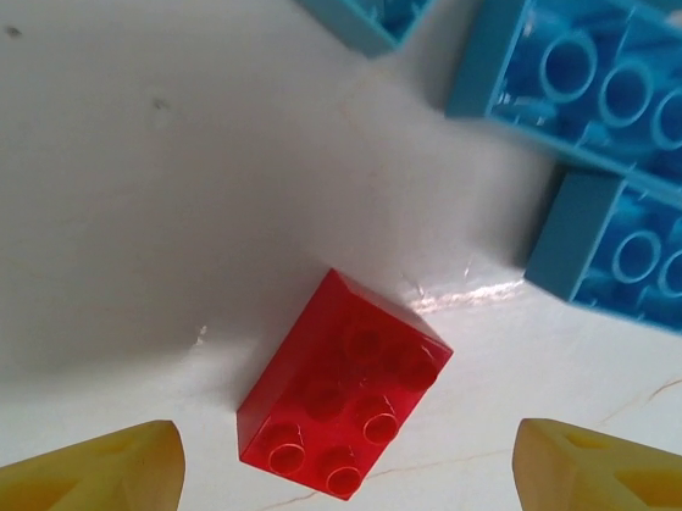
Input: Checking: how far is pixel (x=362, y=75) from my camera right now, in inches? Format: JSON
Output: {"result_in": 4.4}
Input: How far does the small red studded brick located at (x=344, y=401) lie from the point of view of this shot, in inches? Format: JSON
Output: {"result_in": 4.4}
Input: How far away does pixel (x=79, y=388) sit from the point where this was shot, in inches? Format: JSON
Output: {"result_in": 4.5}
Input: If I drew a straight line from pixel (x=229, y=112) to pixel (x=362, y=75), how long would it be, in inches? Format: JSON
Output: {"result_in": 1.2}
